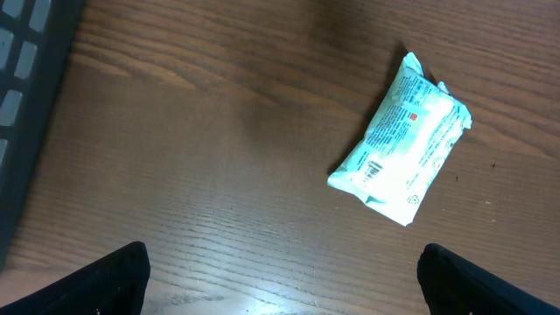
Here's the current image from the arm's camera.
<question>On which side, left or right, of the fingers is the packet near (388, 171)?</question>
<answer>right</answer>
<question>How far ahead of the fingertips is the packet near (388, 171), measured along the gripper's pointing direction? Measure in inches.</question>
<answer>5.5 inches</answer>
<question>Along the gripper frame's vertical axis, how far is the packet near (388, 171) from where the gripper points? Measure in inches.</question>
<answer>down 1.7 inches</answer>
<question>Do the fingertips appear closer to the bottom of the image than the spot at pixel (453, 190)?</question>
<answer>yes</answer>
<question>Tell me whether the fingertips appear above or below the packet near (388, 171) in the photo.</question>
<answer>below</answer>
